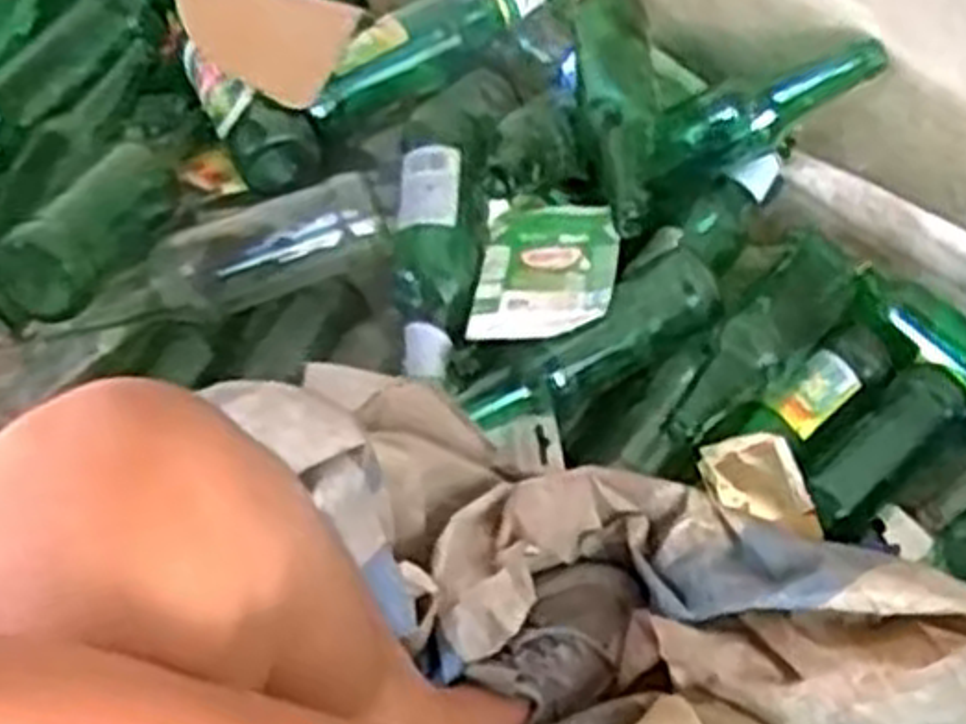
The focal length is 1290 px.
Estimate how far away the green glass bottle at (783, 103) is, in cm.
106.3
